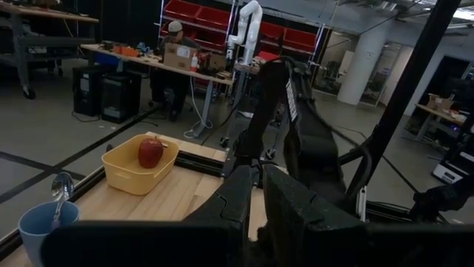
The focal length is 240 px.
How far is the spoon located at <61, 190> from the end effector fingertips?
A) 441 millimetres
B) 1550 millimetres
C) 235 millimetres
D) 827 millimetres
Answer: A)
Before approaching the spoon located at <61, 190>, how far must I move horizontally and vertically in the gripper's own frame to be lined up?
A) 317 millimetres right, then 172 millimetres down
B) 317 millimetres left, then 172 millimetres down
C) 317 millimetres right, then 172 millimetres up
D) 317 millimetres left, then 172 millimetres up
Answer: B)
